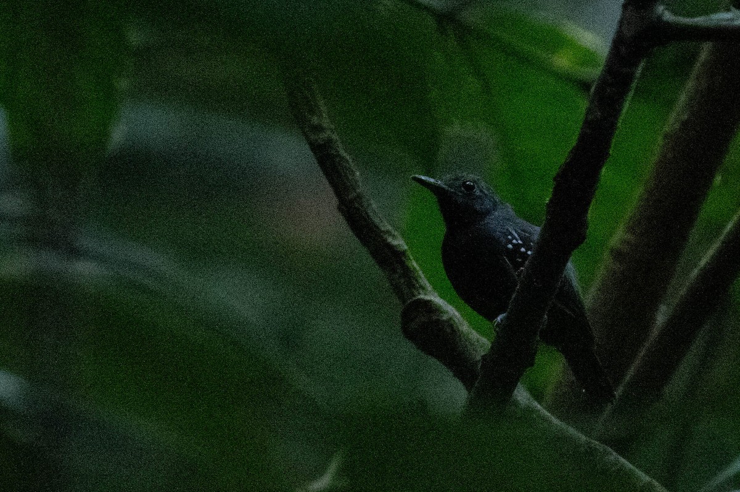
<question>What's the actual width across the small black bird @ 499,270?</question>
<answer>54 millimeters</answer>
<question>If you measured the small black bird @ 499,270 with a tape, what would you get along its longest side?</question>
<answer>Around 155 millimeters long.</answer>
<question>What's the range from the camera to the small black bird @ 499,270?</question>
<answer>Roughly 737 millimeters from the viewpoint.</answer>
